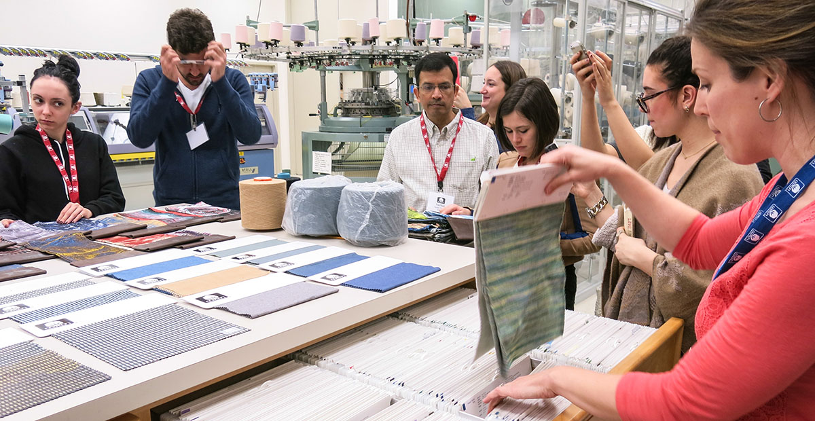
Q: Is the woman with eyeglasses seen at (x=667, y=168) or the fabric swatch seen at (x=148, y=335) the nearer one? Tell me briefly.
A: The nearer one is the fabric swatch.
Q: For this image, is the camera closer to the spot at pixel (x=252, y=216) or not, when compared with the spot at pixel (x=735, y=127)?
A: no
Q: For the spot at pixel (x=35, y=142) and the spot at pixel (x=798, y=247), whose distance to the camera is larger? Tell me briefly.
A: the spot at pixel (x=35, y=142)
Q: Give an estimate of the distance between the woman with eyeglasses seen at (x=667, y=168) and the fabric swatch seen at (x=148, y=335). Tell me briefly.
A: Close to 127 cm.
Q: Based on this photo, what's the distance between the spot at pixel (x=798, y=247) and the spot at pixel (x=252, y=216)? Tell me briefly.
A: Roughly 148 cm in a straight line.
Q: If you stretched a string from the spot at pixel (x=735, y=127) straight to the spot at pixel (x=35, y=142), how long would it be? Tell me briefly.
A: Around 234 cm.
